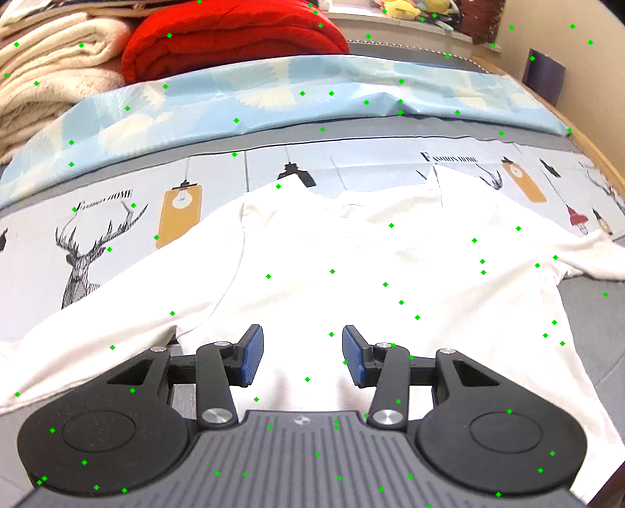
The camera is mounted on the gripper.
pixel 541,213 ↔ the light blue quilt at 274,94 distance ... 0.570 m
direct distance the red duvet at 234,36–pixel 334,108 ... 0.301 m
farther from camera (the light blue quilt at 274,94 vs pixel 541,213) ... the light blue quilt at 274,94
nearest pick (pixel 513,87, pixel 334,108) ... pixel 334,108
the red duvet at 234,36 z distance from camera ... 0.492 m
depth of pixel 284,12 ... 0.473 m
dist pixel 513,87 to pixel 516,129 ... 0.337 m
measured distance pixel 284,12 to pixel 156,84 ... 0.342 m
